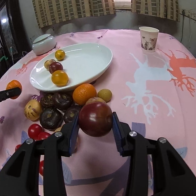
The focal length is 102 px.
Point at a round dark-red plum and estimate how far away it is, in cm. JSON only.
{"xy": [95, 119], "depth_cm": 9.9}
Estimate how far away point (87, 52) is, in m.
0.345
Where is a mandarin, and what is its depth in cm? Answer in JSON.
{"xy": [13, 84], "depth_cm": 17.5}
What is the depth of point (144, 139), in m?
0.067
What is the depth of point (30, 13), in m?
0.881
